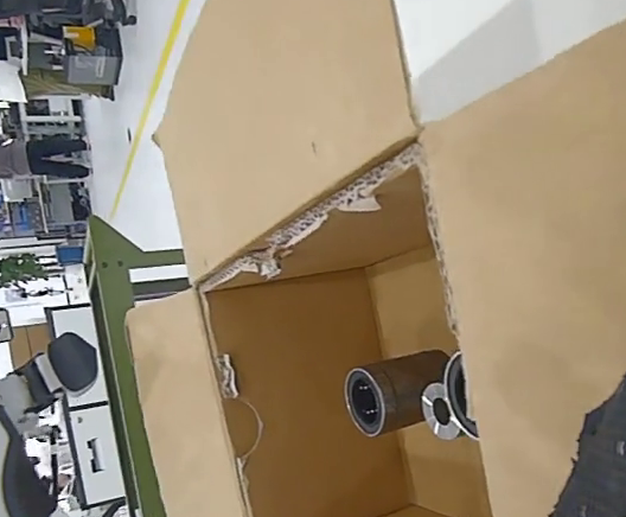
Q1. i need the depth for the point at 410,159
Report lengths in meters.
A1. approx. 0.189 m

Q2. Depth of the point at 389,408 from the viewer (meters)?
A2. approx. 0.376 m

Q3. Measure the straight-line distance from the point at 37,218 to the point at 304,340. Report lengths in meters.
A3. approx. 5.586 m

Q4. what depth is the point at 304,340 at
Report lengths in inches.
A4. approx. 18.5 in

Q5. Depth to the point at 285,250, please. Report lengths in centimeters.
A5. approx. 30.9 cm

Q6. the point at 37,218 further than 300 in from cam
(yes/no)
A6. no

